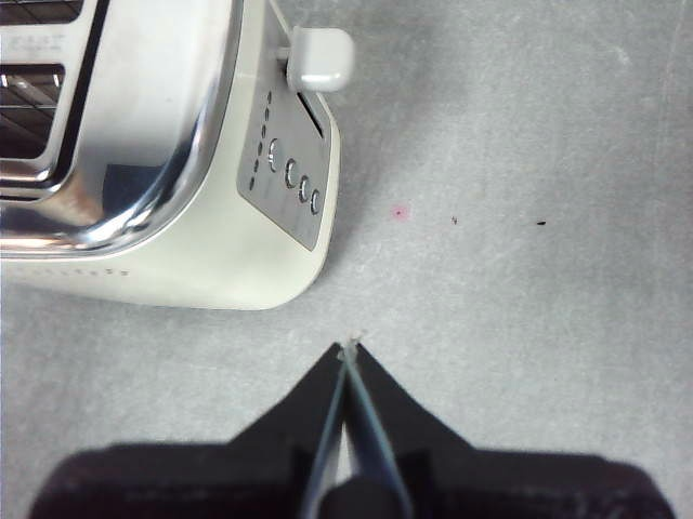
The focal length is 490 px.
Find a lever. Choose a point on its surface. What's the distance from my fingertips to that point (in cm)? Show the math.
Where the fingertips would meet: at (354, 351), depth ≈ 13.4 cm
Lever: at (316, 60), depth ≈ 21.1 cm
Forward = object depth - fingertip depth = 21.1 - 13.4 = 7.7 cm
Right of the fingertips ≈ -1.6 cm
Down from the fingertips ≈ -11.1 cm
Straight-line distance = √(forward² + right² + down²) = √(7.7² + (-1.6)² + (-11.1)²) = 13.6 cm
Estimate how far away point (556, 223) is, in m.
0.308
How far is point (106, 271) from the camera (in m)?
0.190
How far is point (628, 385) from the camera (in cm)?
28.1
